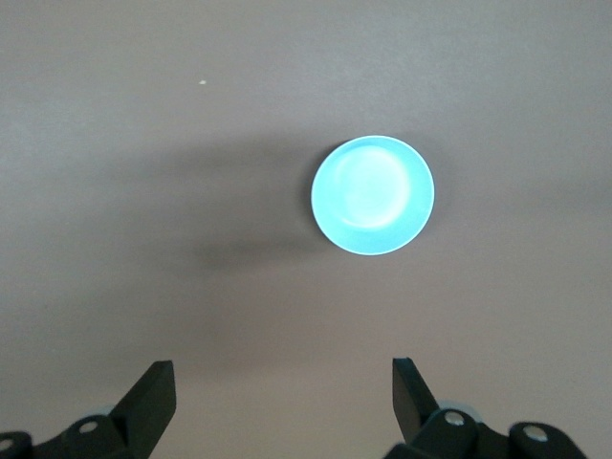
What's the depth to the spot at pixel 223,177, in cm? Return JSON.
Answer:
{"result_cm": 40.5}
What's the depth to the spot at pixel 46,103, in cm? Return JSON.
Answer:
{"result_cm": 38.7}
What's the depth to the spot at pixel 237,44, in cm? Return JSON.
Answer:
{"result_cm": 36.6}
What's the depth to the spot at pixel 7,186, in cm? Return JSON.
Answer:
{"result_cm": 41.3}
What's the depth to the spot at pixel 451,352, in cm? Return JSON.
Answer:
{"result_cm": 46.1}
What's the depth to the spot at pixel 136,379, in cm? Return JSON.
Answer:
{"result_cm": 48.4}
